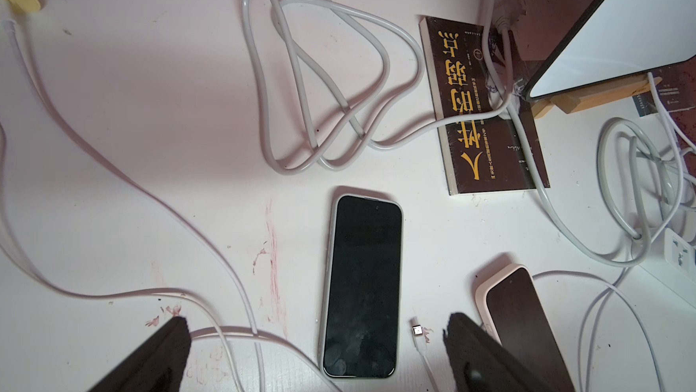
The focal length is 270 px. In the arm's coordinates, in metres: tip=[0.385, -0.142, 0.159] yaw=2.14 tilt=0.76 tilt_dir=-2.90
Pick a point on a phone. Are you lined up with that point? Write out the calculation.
Phone: pixel (361, 303)
Where the gripper would land if lowered straight down: (269, 280)
Gap right in the image ≈ 0.081 m
Gap up in the image ≈ -0.021 m
Image right, in the arm's axes = (cos(yaw), sin(yaw)) = (cos(2.14), sin(2.14)) = (-0.539, 0.842)
Image up, in the arm's axes = (-sin(yaw), cos(yaw)) = (-0.842, -0.539)
Move = gap right * image right + gap up * image up = 0.081 * (-0.539, 0.842) + (-0.021) * (-0.842, -0.539) = (-0.026, 0.080) m
Target = tip + move = (0.385, -0.142) + (-0.026, 0.080) = (0.359, -0.062) m
Distance to move = sqrt((-0.026)^2 + 0.080^2) = 0.084 m
Lined up (within 0.02 m)? 0.084 >= 0.02, so no
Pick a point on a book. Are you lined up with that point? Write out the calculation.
Book: pixel (482, 154)
Where the gripper would land if lowered straight down: (269, 280)
Gap right in the image ≈ 0.239 m
Gap up in the image ≈ 0.123 m
Image right, in the arm's axes = (cos(yaw), sin(yaw)) = (cos(2.14), sin(2.14)) = (-0.539, 0.842)
Image up, in the arm's axes = (-sin(yaw), cos(yaw)) = (-0.842, -0.539)
Move = gap right * image right + gap up * image up = 0.239 * (-0.539, 0.842) + 0.123 * (-0.842, -0.539) = (-0.232, 0.135) m
Target = tip + move = (0.385, -0.142) + (-0.232, 0.135) = (0.153, -0.007) m
Distance to move = sqrt((-0.232)^2 + 0.135^2) = 0.268 m
Lined up (within 0.02 m)? 0.268 >= 0.02, so no
